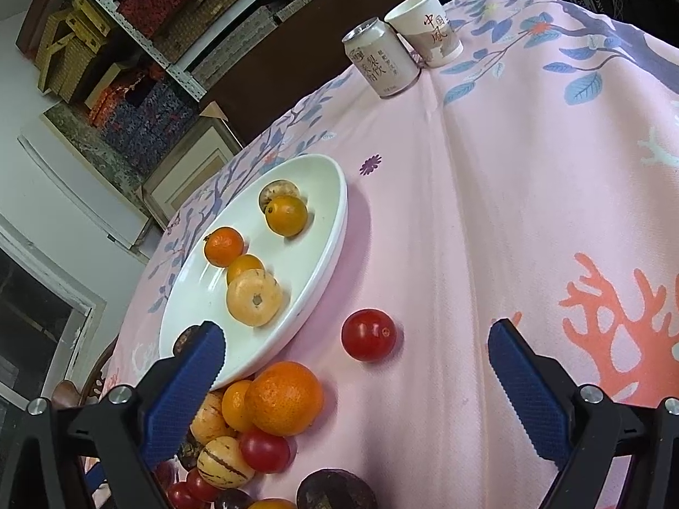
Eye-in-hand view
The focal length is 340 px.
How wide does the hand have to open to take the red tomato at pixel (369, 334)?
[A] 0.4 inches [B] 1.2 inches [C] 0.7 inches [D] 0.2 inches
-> [B] 1.2 inches
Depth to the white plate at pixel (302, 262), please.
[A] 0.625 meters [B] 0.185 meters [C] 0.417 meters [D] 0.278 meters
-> [D] 0.278 meters
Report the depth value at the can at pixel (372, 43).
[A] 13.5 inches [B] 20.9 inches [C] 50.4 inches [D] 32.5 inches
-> [A] 13.5 inches
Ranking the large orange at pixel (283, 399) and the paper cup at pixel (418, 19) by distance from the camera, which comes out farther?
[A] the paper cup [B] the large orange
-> [A] the paper cup
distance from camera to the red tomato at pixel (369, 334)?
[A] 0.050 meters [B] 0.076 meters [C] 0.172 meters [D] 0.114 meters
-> [C] 0.172 meters
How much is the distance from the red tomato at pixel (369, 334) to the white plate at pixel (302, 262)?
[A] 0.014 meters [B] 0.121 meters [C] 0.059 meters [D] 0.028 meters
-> [B] 0.121 meters
